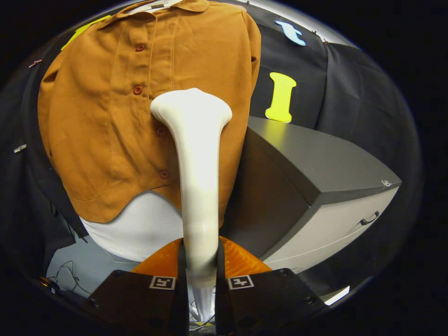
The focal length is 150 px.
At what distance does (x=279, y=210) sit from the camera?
0.132 m

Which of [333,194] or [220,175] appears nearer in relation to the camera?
[333,194]

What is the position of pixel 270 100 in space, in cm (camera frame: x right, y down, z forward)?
(23.3, -37.1, 64.5)

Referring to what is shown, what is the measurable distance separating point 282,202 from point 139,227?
27.7cm

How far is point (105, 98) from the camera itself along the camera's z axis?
15.6 cm

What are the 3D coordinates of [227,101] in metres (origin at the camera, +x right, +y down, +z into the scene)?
(0.008, -0.110, 0.202)

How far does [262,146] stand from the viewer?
6.92 inches

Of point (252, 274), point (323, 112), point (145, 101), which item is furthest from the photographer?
point (323, 112)

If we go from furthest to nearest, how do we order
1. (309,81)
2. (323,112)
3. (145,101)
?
(323,112) → (309,81) → (145,101)

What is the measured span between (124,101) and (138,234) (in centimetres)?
29.4

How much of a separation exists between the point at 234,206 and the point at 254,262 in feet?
0.584

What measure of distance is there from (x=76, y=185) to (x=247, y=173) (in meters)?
0.316

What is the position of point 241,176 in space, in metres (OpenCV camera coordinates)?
(0.028, 0.015, 0.242)

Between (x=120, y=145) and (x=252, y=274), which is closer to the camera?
(x=252, y=274)

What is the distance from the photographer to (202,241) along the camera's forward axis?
0.349ft

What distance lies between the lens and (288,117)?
71.5 centimetres

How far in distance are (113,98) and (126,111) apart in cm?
3.6

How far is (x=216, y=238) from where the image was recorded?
0.371 ft

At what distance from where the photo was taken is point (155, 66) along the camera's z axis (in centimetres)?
15.4

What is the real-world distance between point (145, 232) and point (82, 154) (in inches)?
8.58

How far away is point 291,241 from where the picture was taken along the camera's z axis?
128 mm

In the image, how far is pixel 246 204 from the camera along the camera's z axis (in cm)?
21.3

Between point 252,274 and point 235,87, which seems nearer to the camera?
point 252,274
